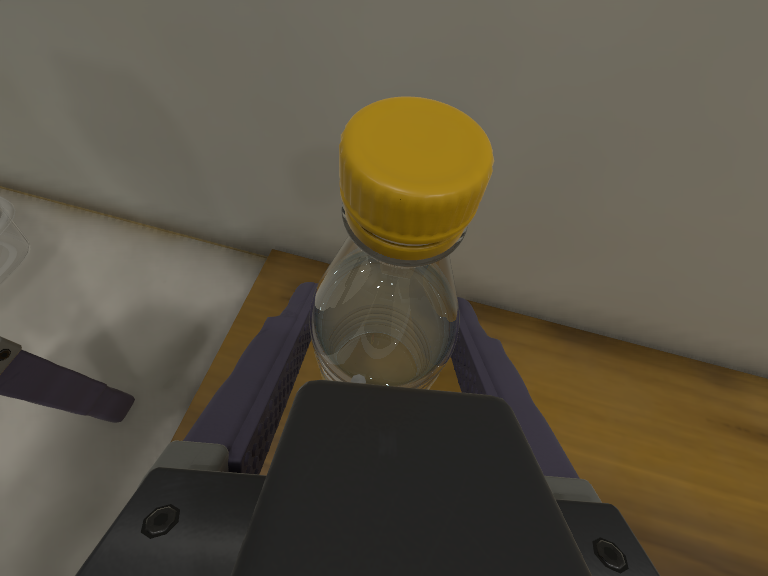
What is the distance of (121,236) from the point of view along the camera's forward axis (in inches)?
12.85

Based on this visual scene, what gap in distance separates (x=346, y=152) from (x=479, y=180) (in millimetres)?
25

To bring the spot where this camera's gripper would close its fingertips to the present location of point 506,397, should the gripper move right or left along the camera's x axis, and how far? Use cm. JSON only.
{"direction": "right", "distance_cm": 3.6}

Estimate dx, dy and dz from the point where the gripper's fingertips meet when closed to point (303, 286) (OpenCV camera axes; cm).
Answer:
(-3.7, -0.9, -1.2)

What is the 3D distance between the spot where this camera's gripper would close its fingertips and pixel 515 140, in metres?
0.104

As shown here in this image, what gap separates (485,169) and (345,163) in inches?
1.03

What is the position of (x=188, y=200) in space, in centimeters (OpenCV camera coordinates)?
(-16.1, -7.2, 28.2)

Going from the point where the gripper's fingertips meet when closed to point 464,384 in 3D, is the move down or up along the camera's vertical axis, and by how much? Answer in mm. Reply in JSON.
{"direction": "down", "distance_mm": 26}

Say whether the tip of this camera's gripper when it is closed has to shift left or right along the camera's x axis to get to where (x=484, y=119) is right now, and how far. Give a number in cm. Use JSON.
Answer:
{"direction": "right", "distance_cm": 4.9}

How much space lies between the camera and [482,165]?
2.53 inches

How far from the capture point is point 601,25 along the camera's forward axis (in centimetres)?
12.4

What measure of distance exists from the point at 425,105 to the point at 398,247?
31mm

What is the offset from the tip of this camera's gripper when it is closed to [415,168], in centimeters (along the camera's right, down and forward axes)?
(0.6, -3.0, -10.6)

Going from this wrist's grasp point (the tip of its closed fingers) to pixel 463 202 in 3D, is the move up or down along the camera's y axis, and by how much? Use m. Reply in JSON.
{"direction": "up", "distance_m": 0.024}

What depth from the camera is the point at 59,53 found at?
0.631 feet

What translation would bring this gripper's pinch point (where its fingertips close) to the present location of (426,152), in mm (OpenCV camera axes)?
(8, -34, -103)

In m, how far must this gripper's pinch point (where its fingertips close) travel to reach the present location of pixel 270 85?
0.128

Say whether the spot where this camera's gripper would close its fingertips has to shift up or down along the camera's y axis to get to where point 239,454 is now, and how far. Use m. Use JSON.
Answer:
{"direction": "down", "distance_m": 0.027}

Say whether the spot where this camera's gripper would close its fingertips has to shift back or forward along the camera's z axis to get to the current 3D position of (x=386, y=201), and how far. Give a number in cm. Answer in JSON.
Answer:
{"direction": "back", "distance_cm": 10.7}

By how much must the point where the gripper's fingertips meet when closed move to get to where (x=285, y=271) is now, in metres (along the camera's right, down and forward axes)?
(-0.087, -0.023, 0.133)
